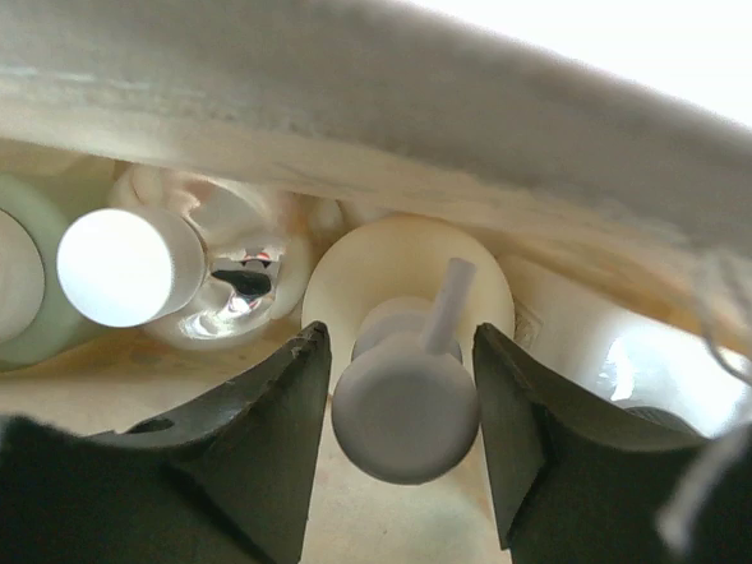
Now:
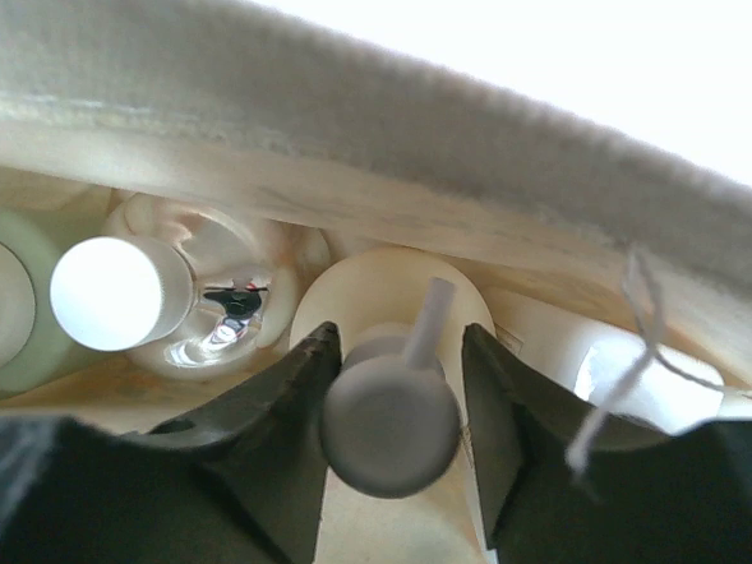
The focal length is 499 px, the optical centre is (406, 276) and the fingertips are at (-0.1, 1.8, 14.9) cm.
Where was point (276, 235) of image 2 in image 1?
[288, 202]
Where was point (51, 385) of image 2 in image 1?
[64, 356]
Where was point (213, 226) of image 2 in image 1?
[223, 194]
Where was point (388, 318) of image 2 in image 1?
[405, 292]
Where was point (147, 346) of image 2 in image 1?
[159, 320]
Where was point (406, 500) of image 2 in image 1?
[420, 485]
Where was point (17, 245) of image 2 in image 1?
[22, 214]
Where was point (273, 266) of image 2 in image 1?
[286, 234]
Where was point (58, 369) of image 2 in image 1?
[69, 340]
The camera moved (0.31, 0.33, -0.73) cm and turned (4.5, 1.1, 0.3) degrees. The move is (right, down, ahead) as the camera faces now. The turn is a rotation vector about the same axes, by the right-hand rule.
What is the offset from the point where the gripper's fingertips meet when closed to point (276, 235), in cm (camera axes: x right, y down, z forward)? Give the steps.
Same point in image 1: (288, 202)
Lens distortion: small
With the camera's turn undone = (288, 202) rotated by (-4.5, -1.1, -0.3) degrees = (279, 242)
Parallax in y = 242 − 235 = 7 px, too small to triangulate
Depth ≈ 17.5 cm
Right of the camera = (x − centre x) × depth / focal length = (276 − 406) × 17.5 / 499 = -4.6 cm
Down from the camera = (y − centre y) × depth / focal length = (235 − 276) × 17.5 / 499 = -1.4 cm
Offset = (right, down, depth) − fingertips = (-4.6, -1.4, 17.5) − (-0.1, 1.8, 14.9) = (-4.5, -3.2, 2.6) cm
Between the fingers? no
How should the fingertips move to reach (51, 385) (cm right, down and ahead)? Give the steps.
Same point in image 1: (64, 356)
Lens distortion: small
With the camera's turn undone = (64, 356) rotated by (-4.5, -1.1, -0.3) degrees = (45, 400)
Parallax in y = 400 − 385 = 15 px
Pixels from centre = 400 − 276 = 124 px
Depth = (focal length × move down − pixels from centre × move ahead) / parallax = (499 × 0.33 − 124 × (-0.73)) / 15 = (164.67 − (-90.52)) / 15 = 255.19 / 15 = 17.0 cm
Right of the camera ≈ -12.3 cm
Down from the camera ≈ 3.8 cm
Offset = (right, down, depth) − fingertips = (-12.3, 3.8, 17.0) − (-0.1, 1.8, 14.9) = (-12.2, 2.0, 2.1) cm
Between the fingers? no
